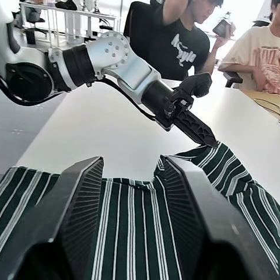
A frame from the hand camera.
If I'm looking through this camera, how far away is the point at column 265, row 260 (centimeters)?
4.6 centimeters.
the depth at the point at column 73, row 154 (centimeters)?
31.6 centimeters.
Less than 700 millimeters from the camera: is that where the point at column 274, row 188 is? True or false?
True.
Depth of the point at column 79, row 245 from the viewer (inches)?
2.4 inches.
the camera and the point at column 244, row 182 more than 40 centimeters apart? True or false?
False.
